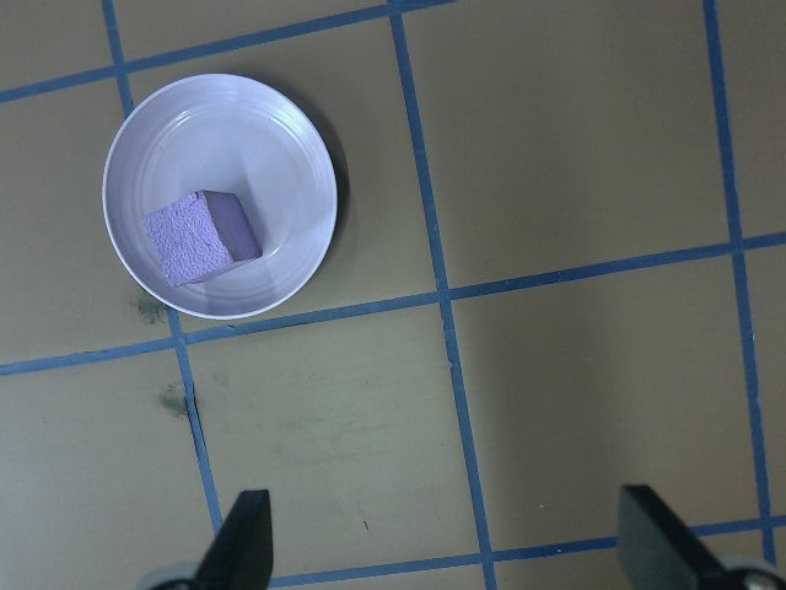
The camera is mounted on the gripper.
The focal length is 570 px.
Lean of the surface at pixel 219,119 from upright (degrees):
80°
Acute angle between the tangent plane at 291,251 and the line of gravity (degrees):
72°
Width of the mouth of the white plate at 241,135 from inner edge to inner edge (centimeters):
18.8 cm
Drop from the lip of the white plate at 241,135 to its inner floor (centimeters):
2.2 cm
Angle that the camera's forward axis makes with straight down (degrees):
9°
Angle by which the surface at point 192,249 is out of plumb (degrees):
80°
